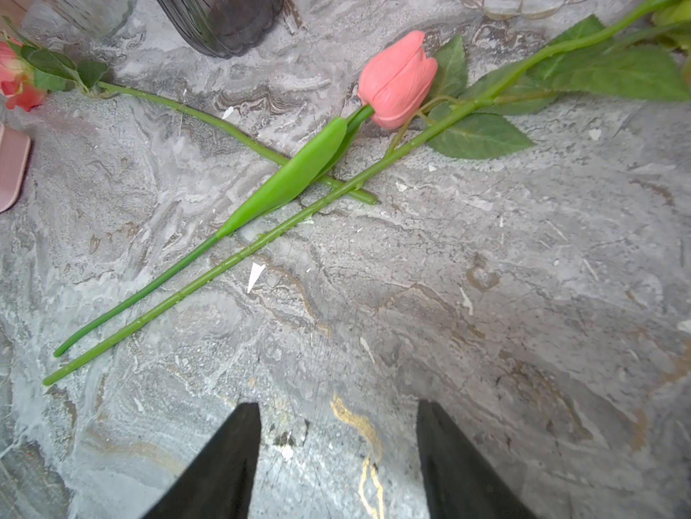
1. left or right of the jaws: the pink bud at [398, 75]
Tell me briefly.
With the gripper as reference, the pink bud at [398, 75] sits to the right.
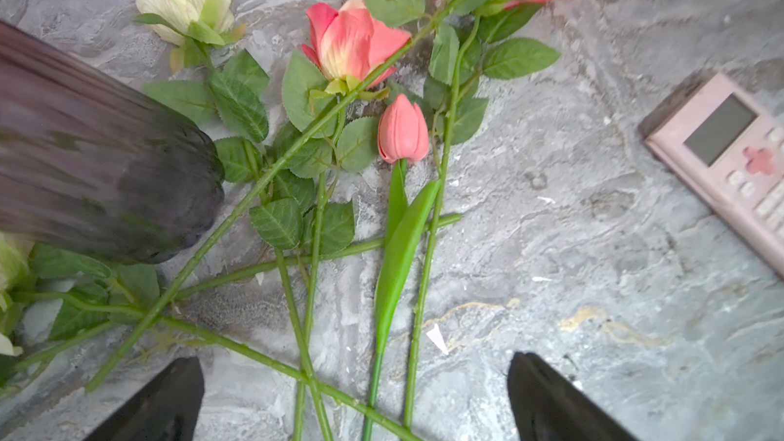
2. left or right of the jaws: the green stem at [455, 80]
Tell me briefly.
With the gripper as reference, the green stem at [455, 80] sits to the right.
